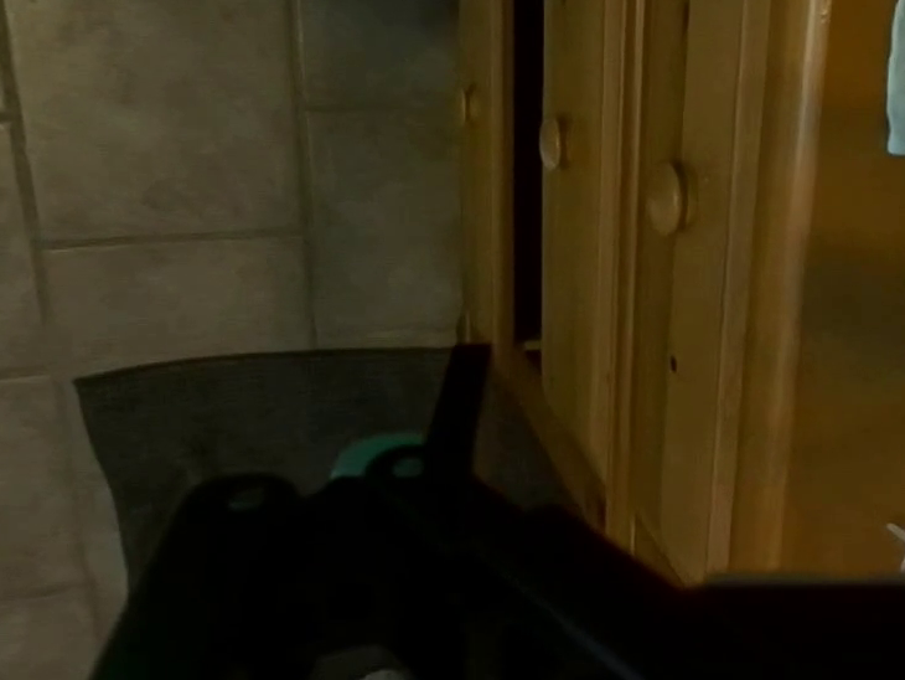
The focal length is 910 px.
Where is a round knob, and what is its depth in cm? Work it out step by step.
Location: (666, 183)
Endpoints: (666, 163), (666, 235)
Apparent size = 235 − 163 = 72 px
True size ≈ 4.3 cm
Distance = focal length × true size ÷ apparent size = 910 × 4.3 ÷ 72 = 54.3 cm
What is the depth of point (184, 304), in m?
1.171
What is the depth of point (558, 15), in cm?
74.2
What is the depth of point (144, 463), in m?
1.213
